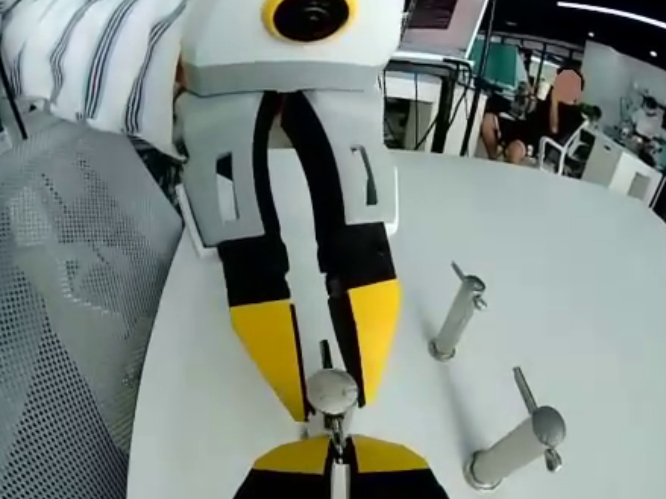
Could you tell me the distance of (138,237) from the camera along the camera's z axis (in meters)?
0.251

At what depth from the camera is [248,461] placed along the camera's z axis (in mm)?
135

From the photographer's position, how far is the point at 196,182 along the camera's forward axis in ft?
0.343

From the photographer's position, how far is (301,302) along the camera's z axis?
9.09 inches

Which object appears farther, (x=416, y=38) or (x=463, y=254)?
(x=416, y=38)

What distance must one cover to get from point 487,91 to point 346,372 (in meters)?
2.175

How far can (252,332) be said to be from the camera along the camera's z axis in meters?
0.101

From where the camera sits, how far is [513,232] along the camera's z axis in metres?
0.341

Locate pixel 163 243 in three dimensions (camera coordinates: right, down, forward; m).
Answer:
(-0.163, -0.010, 0.280)

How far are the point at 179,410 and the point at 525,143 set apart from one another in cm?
234.5

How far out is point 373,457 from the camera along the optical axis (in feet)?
0.279

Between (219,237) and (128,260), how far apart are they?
184 millimetres

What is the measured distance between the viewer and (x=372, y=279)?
115mm

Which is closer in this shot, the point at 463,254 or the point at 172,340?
the point at 172,340

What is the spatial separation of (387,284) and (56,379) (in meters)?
0.197

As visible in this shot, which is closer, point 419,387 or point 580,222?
point 419,387

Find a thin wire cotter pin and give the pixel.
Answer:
[337,445]

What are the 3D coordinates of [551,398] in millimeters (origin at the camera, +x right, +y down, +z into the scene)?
(156, 98, 169)
